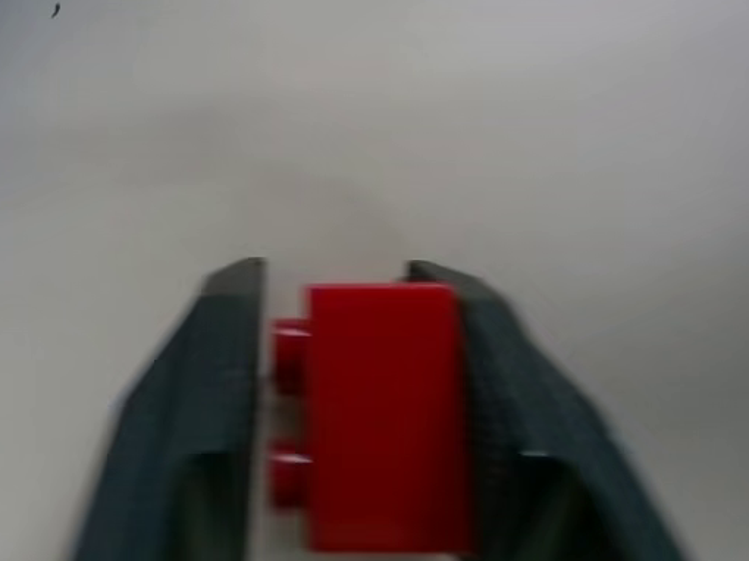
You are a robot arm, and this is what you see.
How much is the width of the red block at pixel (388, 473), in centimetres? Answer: 2
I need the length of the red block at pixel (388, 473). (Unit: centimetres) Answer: 3
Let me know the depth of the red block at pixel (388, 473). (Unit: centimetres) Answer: 7
